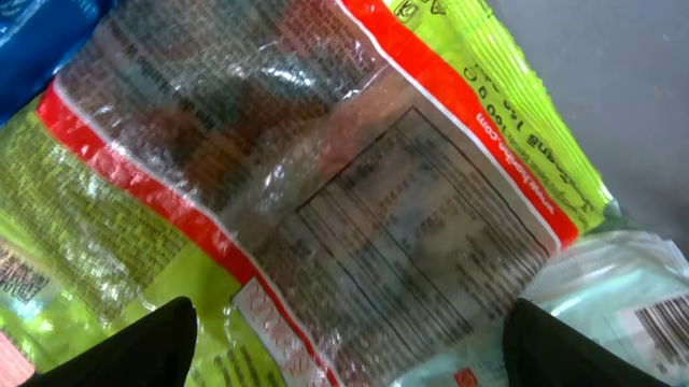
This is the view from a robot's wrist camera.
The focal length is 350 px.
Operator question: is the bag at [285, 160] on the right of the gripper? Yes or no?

No

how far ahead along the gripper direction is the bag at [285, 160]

2.0 centimeters

